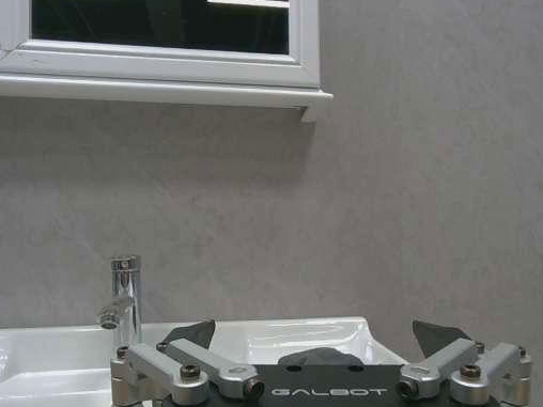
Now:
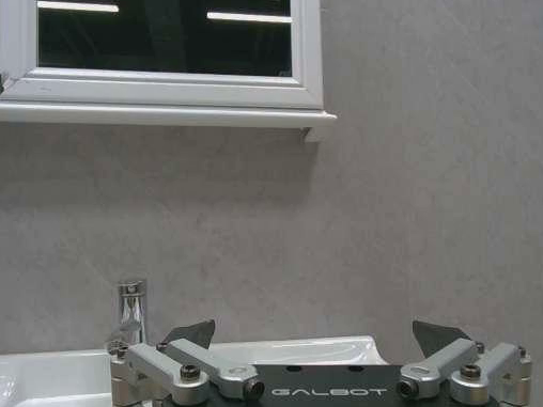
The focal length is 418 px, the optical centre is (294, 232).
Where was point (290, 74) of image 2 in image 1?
[287, 52]
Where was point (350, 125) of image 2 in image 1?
[346, 106]
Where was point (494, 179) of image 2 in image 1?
[490, 164]
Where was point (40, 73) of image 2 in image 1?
[32, 45]
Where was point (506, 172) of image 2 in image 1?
[502, 156]
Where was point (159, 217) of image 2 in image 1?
[154, 195]
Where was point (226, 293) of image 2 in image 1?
[220, 272]
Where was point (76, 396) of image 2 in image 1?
[69, 371]
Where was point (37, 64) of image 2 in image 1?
[30, 36]
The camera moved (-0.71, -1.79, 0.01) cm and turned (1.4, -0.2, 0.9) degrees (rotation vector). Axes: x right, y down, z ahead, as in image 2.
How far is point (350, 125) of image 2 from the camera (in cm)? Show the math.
Match in image 1: (346, 106)
Lens distortion: small
With the camera's turn undone = (346, 106) rotated by (-1.4, 0.2, -0.9) degrees = (345, 116)
Parallax in y = 116 - 125 = -9 px, too small to triangulate
Estimated depth ≈ 78.9 cm
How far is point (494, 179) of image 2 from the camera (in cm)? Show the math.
Match in image 1: (490, 164)
Lens distortion: small
With the camera's turn undone = (490, 164) rotated by (-1.4, 0.2, -0.9) degrees = (490, 171)
Parallax in y = 171 - 179 = -8 px, too small to triangulate
Estimated depth ≈ 83.1 cm
